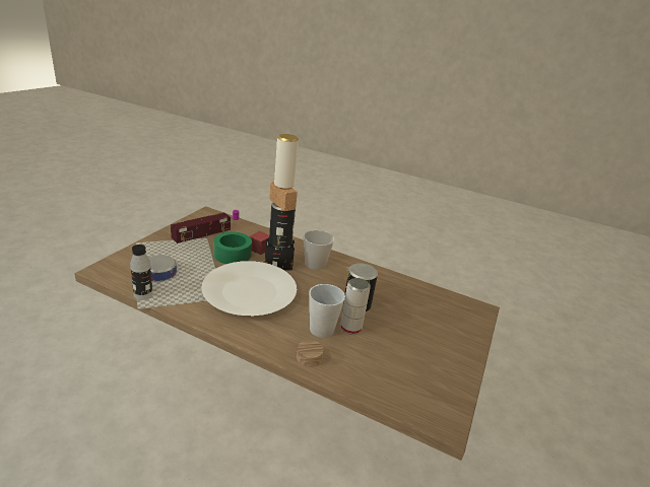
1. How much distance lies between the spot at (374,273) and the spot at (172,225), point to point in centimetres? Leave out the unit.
63.1
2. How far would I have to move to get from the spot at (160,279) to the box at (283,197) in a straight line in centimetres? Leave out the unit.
38.4
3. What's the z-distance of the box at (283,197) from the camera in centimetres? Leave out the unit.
117.7
